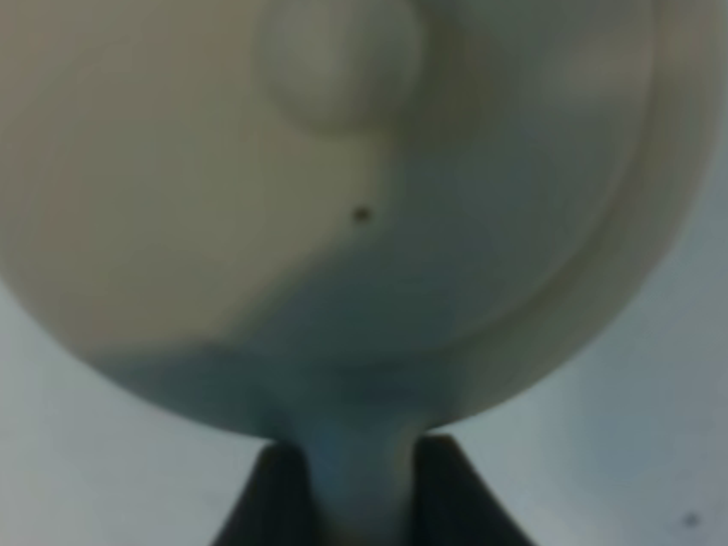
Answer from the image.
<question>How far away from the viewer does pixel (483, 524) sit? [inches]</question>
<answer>About 3.8in</answer>
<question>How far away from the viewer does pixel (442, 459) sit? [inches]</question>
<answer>About 4.4in</answer>
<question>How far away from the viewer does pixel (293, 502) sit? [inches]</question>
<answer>About 4.0in</answer>
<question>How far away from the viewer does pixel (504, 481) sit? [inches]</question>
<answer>About 9.4in</answer>
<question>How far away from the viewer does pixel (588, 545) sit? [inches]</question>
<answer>About 9.8in</answer>
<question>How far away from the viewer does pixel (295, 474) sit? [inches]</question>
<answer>About 4.2in</answer>
